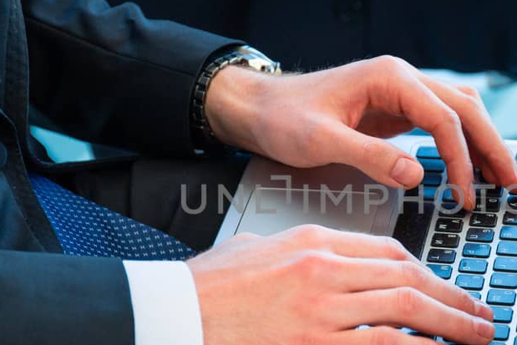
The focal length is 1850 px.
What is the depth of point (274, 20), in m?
1.289
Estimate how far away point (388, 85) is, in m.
0.987
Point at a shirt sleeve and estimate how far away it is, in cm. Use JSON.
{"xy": [164, 328], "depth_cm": 84.2}
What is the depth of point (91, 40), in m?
1.050
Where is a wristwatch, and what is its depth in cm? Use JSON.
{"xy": [206, 81], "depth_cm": 104.5}
